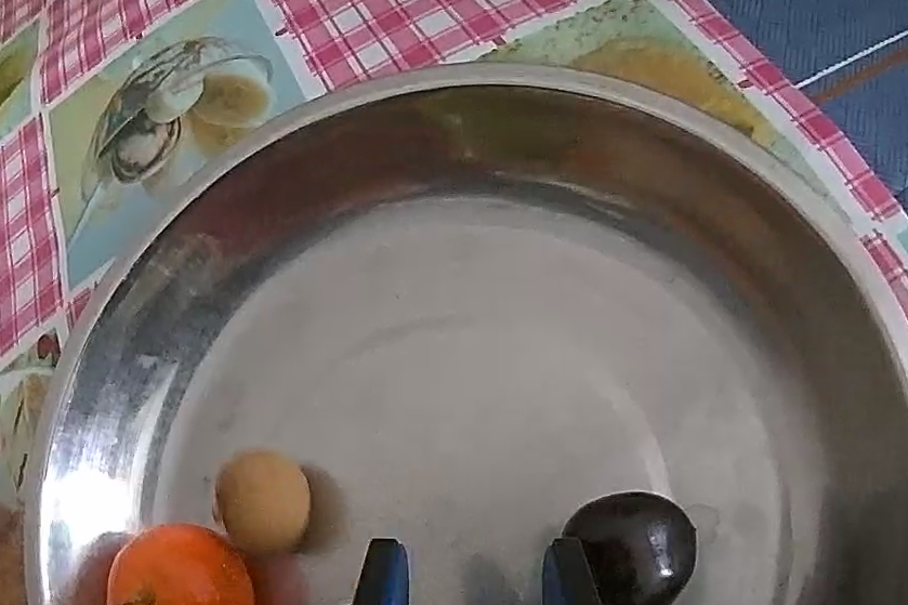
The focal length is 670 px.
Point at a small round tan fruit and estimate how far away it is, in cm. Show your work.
Pixel: (264, 487)
Opposite edges: (262, 450), (262, 555)
Size in the image = 555 − 450 = 105 px
Real size ≈ 2.8 cm
Distance from the camera = focal length × real size / size in the image = 670 × 2.8 / 105 = 17.9 cm
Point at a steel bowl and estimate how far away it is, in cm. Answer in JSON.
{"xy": [499, 297], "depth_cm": 18.1}
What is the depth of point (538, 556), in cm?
16.2
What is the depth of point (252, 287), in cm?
19.3
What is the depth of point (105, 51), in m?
0.26
